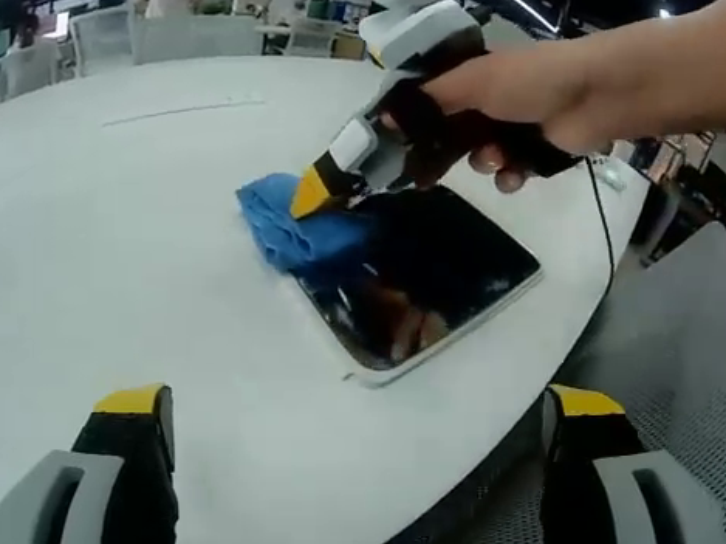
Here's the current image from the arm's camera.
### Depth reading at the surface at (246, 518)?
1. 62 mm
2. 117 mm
2

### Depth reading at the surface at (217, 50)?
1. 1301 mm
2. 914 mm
2

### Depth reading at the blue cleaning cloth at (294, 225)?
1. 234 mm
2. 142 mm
1

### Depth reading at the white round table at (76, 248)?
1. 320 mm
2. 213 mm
2

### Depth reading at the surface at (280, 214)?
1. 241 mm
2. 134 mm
1

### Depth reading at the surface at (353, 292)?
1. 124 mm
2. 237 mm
2

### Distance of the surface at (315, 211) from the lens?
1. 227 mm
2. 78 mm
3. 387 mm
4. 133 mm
1

